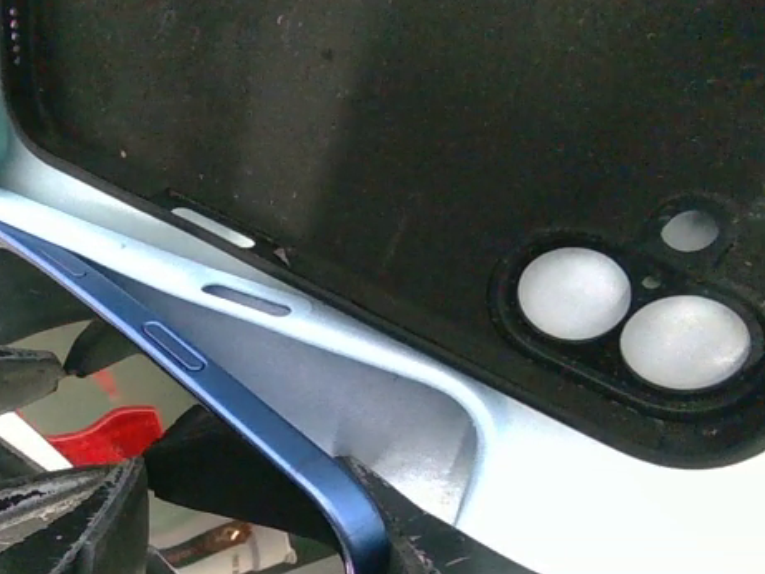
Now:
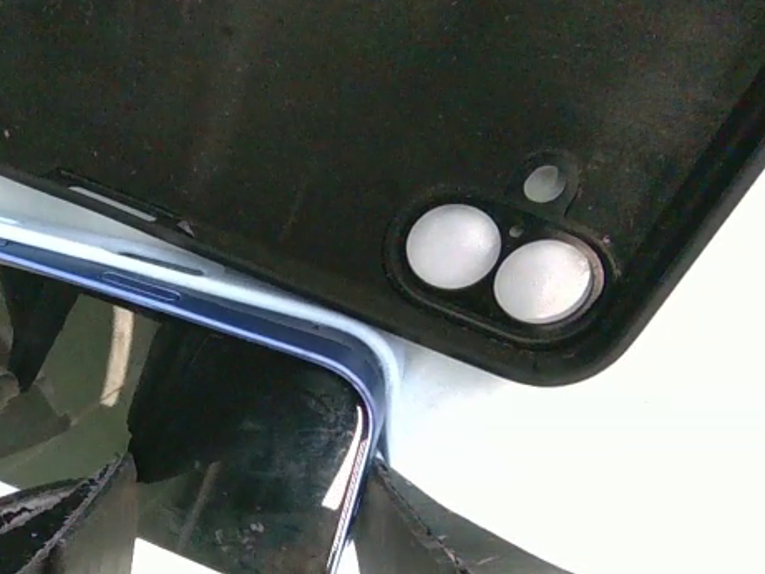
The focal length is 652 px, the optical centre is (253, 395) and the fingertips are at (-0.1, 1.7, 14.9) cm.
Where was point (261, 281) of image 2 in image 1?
[352, 318]
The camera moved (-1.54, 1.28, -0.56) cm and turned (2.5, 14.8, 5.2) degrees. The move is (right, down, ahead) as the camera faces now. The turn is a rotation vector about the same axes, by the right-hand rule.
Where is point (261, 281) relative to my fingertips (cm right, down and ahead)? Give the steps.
In image 1: (352, 318)
Lens distortion: small
Corrected for the turn = (352, 318) rotated by (-2.5, -14.8, -5.2) degrees = (177, 346)
Shift in x = 177 - 261 = -84 px
Pixels from centre = 177 - 253 = -76 px
Depth = (focal length × move right - pixels from centre × move ahead) / shift = (652 × (-1.54) - (-76) × (-0.56)) / (-84) = (-1004.08 - 42.56) / (-84) = -1046.64 / (-84) = 12.5 cm
Right of the camera = (x - centre x) × depth / focal length = (261 - 253) × 12.5 / 652 = 0.2 cm
Down from the camera = (y - centre y) × depth / focal length = (281 - 395) × 12.5 / 652 = -2.2 cm
From the fingertips = (right, down, depth) - fingertips = (0.2, -2.2, 12.5) - (-0.1, 1.7, 14.9) = (0.3, -3.9, -2.4) cm
Between the fingers? no
